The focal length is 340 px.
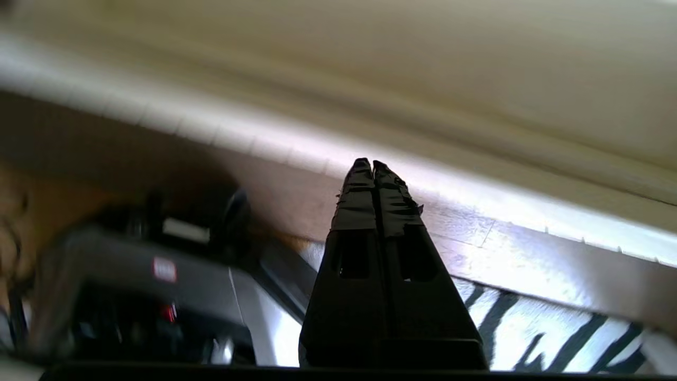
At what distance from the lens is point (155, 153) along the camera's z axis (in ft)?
2.127

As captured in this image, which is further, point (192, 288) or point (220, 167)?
point (220, 167)

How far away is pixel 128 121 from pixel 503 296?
0.810 metres

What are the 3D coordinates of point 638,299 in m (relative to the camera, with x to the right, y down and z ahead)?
(0.604, 0.217, 0.682)

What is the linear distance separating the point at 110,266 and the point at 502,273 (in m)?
0.688

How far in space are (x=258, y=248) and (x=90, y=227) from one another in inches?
9.19

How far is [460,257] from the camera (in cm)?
68.7

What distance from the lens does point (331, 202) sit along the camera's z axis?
668mm

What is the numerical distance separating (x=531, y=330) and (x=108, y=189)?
0.902 meters

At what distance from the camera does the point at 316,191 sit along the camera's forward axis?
26.23 inches

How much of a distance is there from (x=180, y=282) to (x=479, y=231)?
53.3cm

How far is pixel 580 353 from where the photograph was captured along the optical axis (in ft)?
2.340

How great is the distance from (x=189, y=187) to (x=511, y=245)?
64.9cm

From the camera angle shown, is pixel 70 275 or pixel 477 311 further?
pixel 477 311

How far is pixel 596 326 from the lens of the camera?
699 millimetres

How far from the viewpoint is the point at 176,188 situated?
26.67 inches

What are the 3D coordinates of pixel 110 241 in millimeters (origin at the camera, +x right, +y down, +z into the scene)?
(-313, 67, 464)

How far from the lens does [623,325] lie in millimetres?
697

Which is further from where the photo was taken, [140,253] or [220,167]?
[220,167]

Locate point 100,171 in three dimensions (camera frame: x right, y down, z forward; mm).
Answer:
(-460, -39, 651)

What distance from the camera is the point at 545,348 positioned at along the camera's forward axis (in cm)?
71.3
